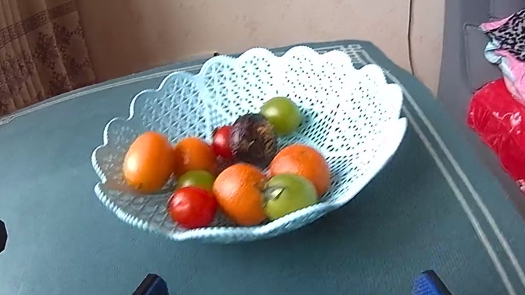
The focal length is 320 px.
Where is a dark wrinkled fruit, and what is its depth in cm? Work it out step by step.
Location: (253, 138)
Opposite edges: (228, 146), (277, 137)
Span in the image = sqrt((277 - 228)^2 + (146 - 137)^2) = 50 px
Physical span: about 3.5 cm
Distance from the camera = focal length * physical span / span in the image = 320 * 3.5 / 50 = 22.4 cm
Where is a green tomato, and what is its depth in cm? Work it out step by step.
Location: (290, 195)
Opposite edges: (263, 202), (312, 183)
Span in the image = sqrt((312 - 263)^2 + (202 - 183)^2) = 53 px
Physical span: about 2.7 cm
Distance from the camera = focal length * physical span / span in the image = 320 * 2.7 / 53 = 16.3 cm
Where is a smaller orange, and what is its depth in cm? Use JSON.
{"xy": [194, 154], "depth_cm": 21.5}
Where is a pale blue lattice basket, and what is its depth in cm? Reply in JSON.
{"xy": [344, 93], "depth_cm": 25.5}
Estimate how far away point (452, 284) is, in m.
0.159
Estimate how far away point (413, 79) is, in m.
0.353
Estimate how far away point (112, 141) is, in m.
0.209
